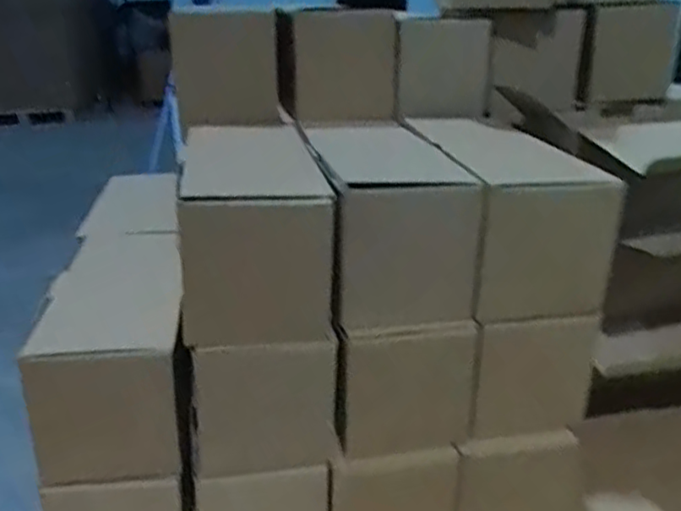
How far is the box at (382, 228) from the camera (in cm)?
50.1
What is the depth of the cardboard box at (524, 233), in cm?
51.2
